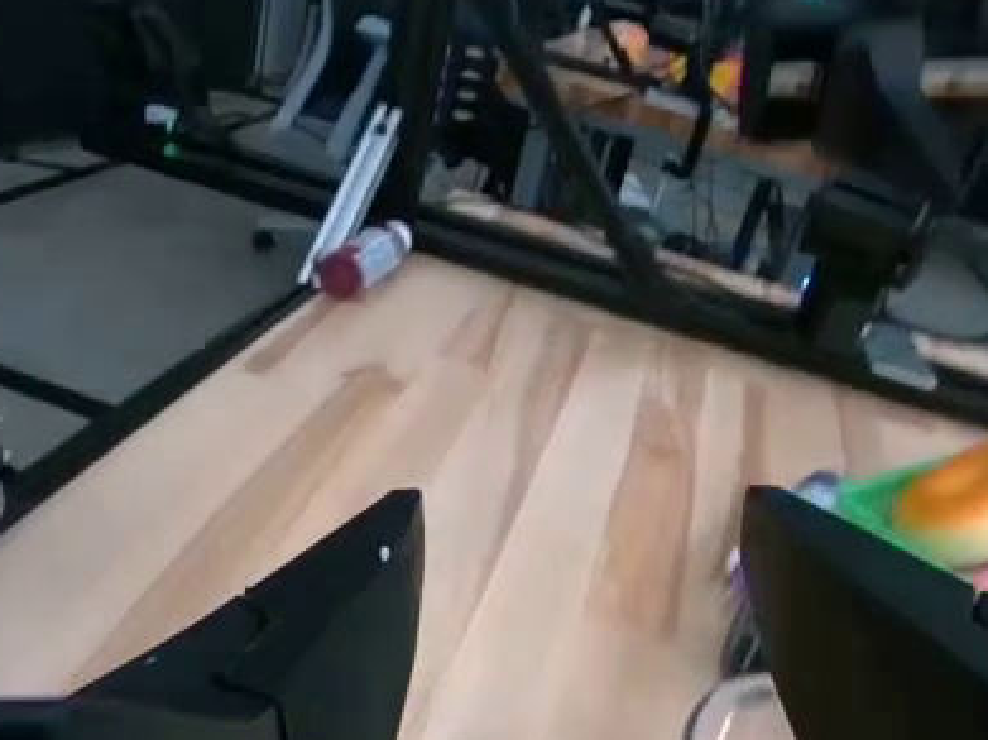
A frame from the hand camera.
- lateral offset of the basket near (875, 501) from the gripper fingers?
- Right 16.0 cm.
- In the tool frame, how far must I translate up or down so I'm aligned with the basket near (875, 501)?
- Down 13.5 cm.
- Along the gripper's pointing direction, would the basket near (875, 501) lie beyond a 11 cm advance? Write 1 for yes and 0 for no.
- 1
